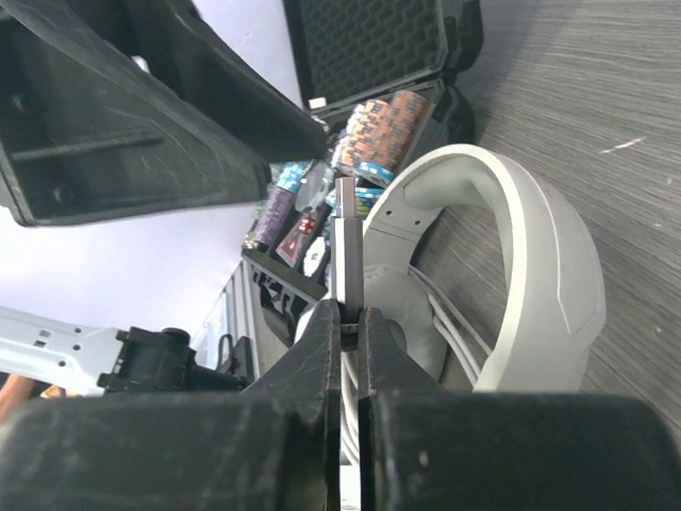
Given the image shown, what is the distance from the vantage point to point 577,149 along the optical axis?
28.5 centimetres

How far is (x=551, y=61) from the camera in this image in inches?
13.46

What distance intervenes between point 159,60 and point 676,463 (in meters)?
0.212

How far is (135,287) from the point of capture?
0.788m

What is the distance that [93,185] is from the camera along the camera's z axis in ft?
0.531

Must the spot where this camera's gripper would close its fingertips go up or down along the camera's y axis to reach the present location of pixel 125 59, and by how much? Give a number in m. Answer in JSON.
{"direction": "up", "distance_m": 0.079}

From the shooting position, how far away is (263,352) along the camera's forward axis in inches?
22.17

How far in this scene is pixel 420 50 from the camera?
40.6cm

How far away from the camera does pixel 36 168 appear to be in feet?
0.507

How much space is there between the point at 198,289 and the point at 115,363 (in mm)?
364

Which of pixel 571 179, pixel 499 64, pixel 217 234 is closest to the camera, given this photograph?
pixel 571 179

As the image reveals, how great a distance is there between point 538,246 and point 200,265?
0.691m

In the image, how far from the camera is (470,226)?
1.115ft

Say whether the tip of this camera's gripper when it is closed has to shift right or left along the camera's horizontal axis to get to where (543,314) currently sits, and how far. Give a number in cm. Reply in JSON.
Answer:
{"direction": "right", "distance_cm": 7.7}

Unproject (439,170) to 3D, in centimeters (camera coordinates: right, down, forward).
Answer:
(5.5, -4.7, 25.3)

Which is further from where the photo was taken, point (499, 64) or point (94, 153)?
point (499, 64)

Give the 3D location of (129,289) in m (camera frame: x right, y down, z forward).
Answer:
(-0.353, 0.056, 0.785)

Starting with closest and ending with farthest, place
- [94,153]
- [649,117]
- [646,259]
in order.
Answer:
[94,153] < [646,259] < [649,117]

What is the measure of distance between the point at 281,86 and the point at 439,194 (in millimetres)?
489

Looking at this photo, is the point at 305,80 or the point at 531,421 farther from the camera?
the point at 305,80

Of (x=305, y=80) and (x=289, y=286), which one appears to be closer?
(x=289, y=286)

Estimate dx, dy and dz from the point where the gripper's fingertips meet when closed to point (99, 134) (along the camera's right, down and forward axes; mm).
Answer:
(-82, -59, 3)

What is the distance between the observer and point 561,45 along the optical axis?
34.1cm

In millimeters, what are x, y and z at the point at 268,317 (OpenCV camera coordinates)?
(-82, 72, 536)

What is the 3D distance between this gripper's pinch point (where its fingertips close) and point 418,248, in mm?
243

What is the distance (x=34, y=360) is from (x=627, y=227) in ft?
1.602

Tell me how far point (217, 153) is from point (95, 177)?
5.0 cm
